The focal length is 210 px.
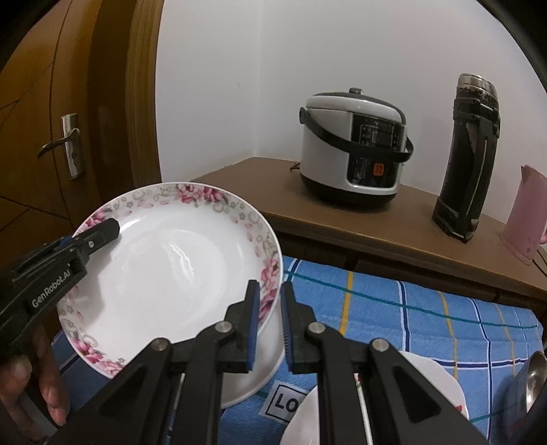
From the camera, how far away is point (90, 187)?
367mm

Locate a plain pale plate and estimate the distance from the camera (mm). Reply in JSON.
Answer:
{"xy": [253, 380], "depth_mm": 149}

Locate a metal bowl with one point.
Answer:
(529, 383)

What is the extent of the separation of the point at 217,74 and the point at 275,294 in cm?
53.0

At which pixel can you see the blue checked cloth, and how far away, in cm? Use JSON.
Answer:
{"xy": [410, 308], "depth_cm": 21.2}

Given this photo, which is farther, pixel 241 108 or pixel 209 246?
pixel 241 108

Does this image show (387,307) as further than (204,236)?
Yes

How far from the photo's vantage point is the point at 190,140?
41.0 cm

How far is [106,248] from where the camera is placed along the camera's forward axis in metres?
0.146

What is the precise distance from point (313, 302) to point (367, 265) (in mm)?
126

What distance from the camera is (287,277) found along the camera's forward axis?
0.878 feet

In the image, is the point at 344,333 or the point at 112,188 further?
the point at 112,188

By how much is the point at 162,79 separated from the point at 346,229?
0.417 m

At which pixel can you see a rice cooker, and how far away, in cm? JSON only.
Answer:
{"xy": [352, 150], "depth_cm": 28.7}

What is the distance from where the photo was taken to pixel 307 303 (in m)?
0.231

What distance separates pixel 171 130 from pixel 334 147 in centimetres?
30.7

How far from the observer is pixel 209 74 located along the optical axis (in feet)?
1.231

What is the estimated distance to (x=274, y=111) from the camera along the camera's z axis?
1.969 ft

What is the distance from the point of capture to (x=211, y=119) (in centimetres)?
44.6

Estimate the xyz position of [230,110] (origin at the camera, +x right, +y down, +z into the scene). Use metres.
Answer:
(-0.102, -0.344, 0.502)

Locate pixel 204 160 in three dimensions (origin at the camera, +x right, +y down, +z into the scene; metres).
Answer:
(-0.154, -0.183, 0.477)

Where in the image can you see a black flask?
(468, 154)

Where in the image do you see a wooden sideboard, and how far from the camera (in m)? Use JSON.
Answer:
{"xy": [342, 225], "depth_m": 0.301}
